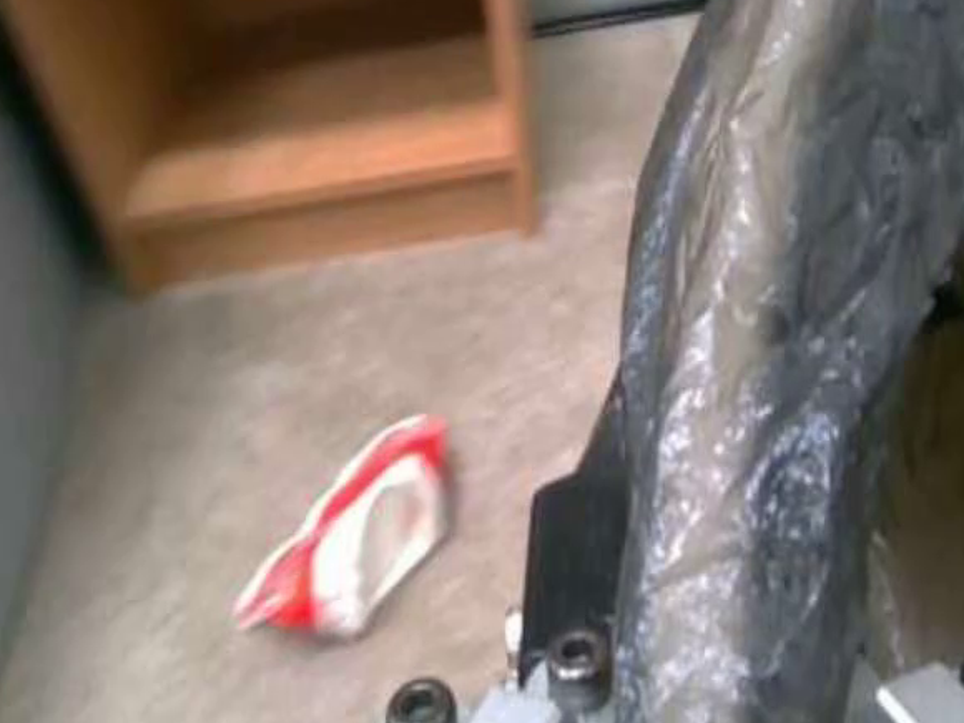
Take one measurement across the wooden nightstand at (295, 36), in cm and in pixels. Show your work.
Physical span ~ 41.9 cm
Edges: (24, 61), (527, 16)
Span in pixels = sqrt((527 - 24)**2 + (61 - 16)**2) = 505 px
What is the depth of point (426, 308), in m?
0.756
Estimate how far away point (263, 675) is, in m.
0.565
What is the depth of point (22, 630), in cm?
60.1
